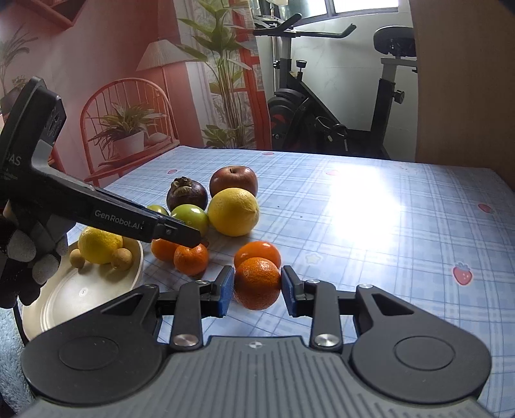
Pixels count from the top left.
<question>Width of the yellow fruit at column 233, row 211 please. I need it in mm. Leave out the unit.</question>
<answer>60</answer>
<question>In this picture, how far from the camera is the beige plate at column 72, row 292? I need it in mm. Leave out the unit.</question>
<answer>229</answer>
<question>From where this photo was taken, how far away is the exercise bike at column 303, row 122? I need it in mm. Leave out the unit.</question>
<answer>1151</answer>
